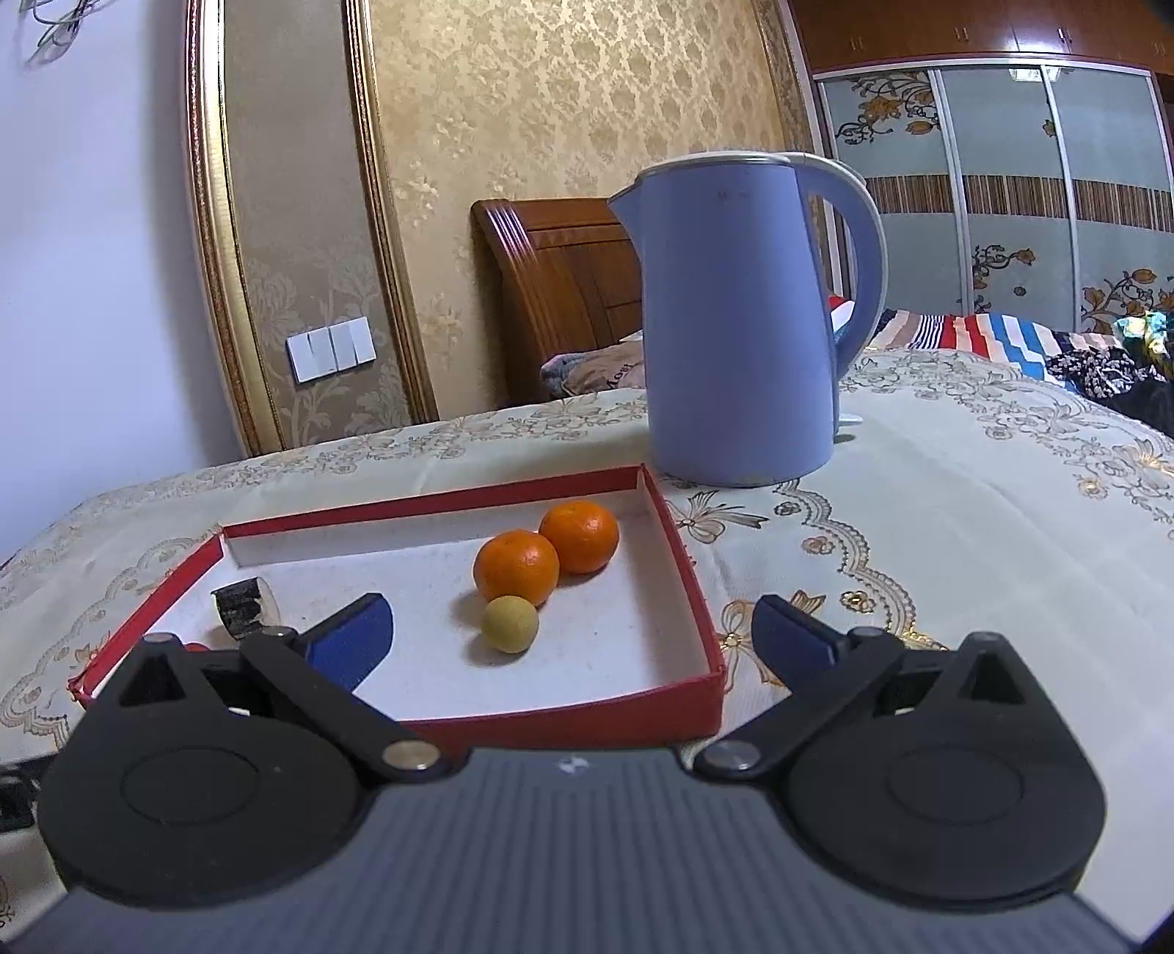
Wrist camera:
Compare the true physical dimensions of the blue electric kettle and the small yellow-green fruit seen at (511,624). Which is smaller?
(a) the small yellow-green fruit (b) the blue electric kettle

(a) the small yellow-green fruit

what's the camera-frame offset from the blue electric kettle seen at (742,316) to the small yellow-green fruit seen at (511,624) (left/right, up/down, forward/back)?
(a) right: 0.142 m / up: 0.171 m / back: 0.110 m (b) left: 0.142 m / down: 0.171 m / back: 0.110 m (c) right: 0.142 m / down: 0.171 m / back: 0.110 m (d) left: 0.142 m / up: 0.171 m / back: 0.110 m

(b) left: 0.142 m / down: 0.171 m / back: 0.110 m

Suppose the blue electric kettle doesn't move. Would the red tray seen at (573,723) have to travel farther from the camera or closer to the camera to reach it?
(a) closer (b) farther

(b) farther

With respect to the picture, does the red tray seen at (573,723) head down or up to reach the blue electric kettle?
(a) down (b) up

(b) up

